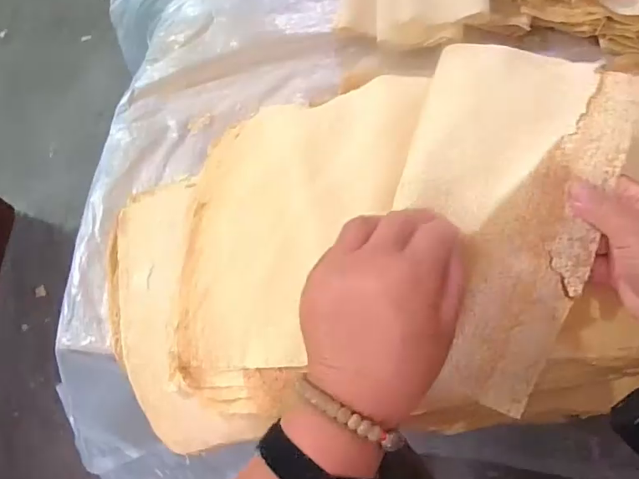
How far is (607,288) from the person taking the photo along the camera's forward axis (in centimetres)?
33.7

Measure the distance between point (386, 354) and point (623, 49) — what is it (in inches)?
19.56

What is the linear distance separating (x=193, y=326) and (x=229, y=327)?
41 mm

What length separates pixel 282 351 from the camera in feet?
1.296

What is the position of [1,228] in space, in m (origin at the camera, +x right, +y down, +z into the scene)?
(-1.052, -0.091, 1.456)

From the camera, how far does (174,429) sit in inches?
17.95

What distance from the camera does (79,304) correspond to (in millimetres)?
533

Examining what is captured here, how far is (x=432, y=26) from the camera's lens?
524 mm

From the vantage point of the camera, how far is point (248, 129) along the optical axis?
20.11 inches

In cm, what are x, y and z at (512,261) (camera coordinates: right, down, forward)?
(13.2, 1.3, 33.8)

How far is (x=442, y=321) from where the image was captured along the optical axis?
0.974 ft

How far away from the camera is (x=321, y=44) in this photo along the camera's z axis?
0.589m

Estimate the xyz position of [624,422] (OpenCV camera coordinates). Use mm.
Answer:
(204, 120, 287)

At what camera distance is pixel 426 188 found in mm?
382
